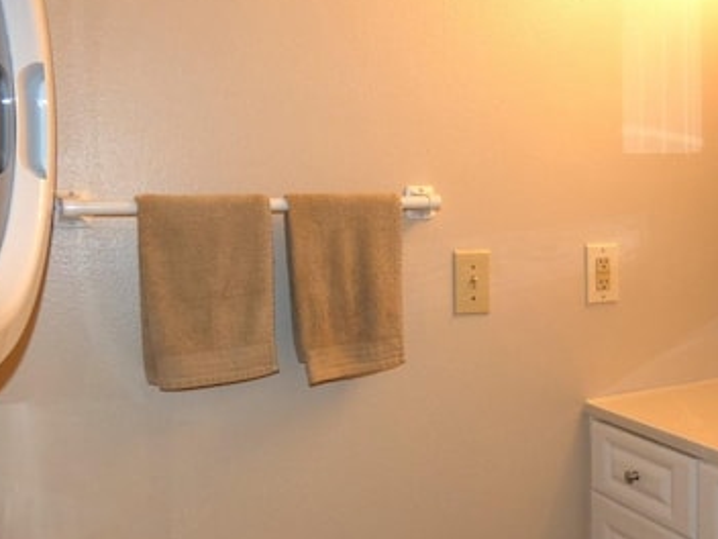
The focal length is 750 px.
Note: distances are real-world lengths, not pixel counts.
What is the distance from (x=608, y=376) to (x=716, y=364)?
31cm

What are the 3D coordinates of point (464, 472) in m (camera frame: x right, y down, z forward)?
(0.21, 0.40, 1.45)

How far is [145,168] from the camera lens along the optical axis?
125 cm

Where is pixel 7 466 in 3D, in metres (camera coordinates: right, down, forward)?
(-0.54, 0.31, 1.21)

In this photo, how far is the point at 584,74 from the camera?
1.49m

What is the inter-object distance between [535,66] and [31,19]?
908 millimetres

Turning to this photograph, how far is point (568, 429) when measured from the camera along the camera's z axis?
1.51 m

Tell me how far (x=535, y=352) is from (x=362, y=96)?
0.61 m

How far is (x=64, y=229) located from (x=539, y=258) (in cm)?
86

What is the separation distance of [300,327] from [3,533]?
0.56 metres

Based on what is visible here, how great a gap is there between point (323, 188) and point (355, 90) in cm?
19

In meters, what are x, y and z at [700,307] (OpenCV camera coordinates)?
(0.77, 0.09, 1.62)

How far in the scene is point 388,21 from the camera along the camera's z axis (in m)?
1.36

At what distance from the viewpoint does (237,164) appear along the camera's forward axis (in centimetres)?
129

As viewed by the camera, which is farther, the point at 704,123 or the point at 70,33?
the point at 704,123

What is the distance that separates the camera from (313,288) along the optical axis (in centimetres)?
126

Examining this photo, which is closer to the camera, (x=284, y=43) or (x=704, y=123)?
(x=284, y=43)

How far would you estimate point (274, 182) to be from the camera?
131cm

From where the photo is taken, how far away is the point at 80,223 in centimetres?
123

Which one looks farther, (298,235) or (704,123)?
(704,123)

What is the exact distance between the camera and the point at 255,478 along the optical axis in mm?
1326
